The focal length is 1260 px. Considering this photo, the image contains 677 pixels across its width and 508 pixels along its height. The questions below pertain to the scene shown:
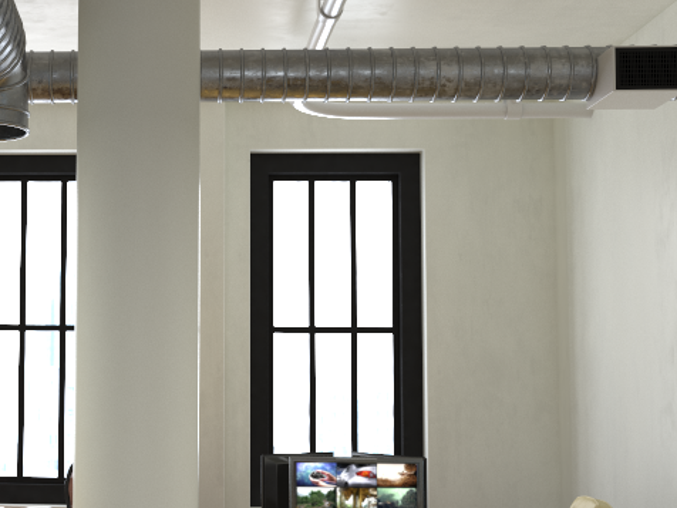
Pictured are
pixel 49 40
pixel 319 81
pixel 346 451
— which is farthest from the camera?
pixel 346 451

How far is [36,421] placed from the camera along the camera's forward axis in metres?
17.8

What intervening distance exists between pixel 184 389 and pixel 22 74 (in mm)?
2621

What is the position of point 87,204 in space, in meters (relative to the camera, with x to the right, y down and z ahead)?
(-1.02, -0.21, 5.09)

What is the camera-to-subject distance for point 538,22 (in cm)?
990

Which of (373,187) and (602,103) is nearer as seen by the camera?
(602,103)

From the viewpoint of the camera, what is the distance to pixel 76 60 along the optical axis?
760 cm

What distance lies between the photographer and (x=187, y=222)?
16.9 ft

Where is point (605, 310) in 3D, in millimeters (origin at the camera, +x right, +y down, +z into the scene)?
(2087, 468, 10830)

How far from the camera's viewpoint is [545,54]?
7998mm

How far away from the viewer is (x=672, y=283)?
9511 millimetres

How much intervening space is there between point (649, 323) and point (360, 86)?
3.32m

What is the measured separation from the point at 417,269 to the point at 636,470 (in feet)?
9.57

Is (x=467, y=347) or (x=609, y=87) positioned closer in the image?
(x=609, y=87)

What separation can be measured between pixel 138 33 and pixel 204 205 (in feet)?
21.1

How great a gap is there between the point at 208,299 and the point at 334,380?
860 centimetres

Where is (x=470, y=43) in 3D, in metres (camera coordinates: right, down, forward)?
(0.99, -1.64, 10.39)

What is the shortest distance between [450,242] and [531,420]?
69.0 inches

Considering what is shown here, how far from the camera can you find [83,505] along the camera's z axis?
4.96m

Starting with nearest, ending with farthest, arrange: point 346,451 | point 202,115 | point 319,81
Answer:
point 319,81 < point 202,115 < point 346,451

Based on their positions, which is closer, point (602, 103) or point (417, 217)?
point (602, 103)

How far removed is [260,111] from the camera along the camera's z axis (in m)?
11.9

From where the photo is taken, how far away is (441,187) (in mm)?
12053
